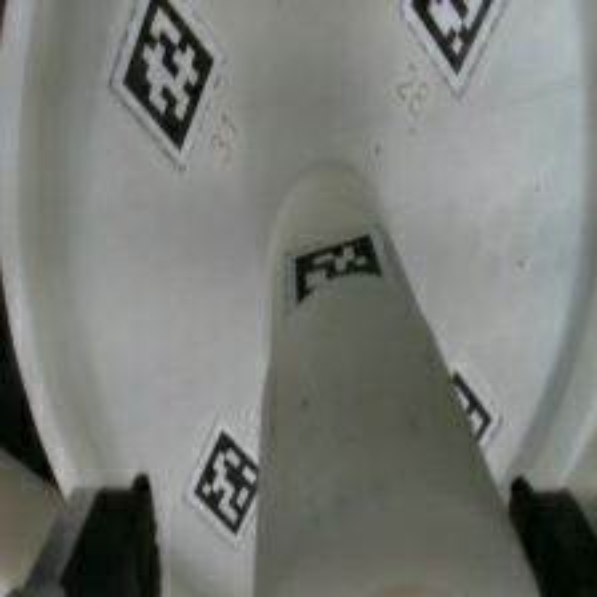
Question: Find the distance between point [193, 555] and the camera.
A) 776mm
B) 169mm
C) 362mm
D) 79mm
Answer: B

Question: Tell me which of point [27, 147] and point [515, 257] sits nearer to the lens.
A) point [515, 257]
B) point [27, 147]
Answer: B

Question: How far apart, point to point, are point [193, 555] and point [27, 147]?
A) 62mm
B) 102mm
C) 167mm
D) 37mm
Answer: B

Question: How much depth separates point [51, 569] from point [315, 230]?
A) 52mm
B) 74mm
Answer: A

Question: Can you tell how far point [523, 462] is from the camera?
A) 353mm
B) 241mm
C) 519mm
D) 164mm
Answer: D

